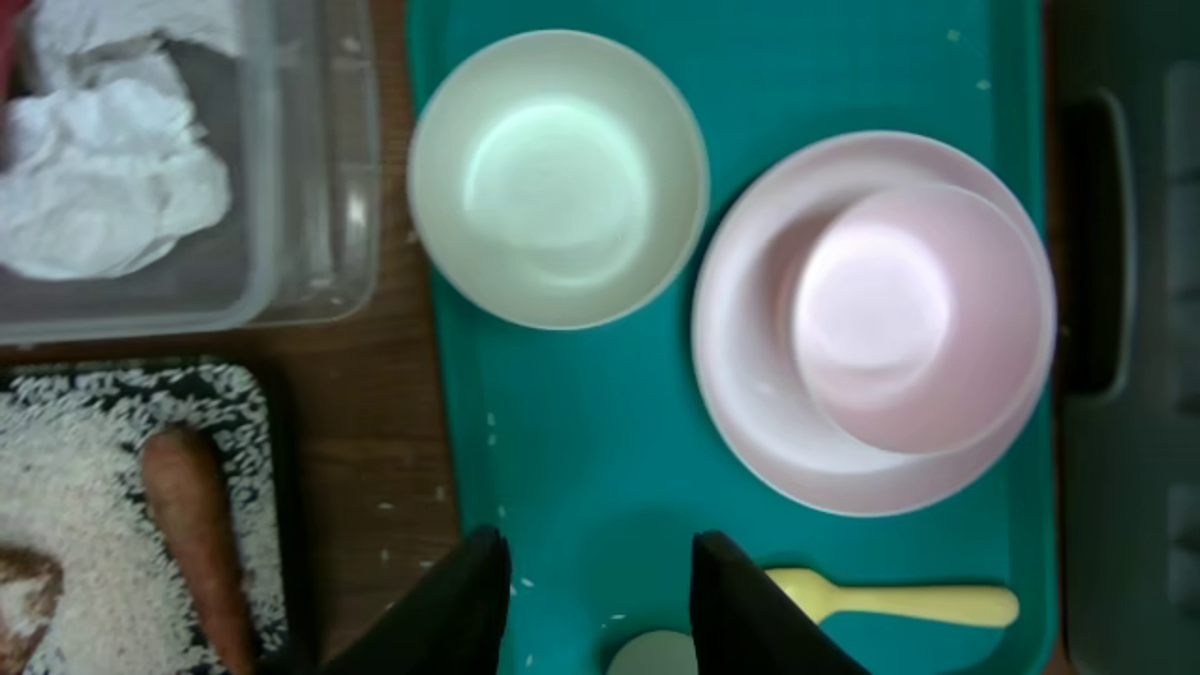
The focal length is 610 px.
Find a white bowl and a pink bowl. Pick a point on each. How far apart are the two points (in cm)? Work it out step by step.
White bowl: pixel (559, 179), depth ≈ 28.9 cm
Pink bowl: pixel (921, 308), depth ≈ 31.5 cm
Offset in the image plane ≈ 19.5 cm
Depth offset = 31.5 - 28.9 = 2.6 cm
Total distance = sqrt(offset in the image plane^2 + depth offset^2) = sqrt(19.5^2 + 2.6^2) = 19.7 cm
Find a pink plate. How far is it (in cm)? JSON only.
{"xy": [752, 392], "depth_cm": 30.6}
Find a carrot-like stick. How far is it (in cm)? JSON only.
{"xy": [188, 525], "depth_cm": 26.0}
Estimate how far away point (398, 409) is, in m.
0.294
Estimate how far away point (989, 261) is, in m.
0.312
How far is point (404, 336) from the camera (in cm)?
29.1
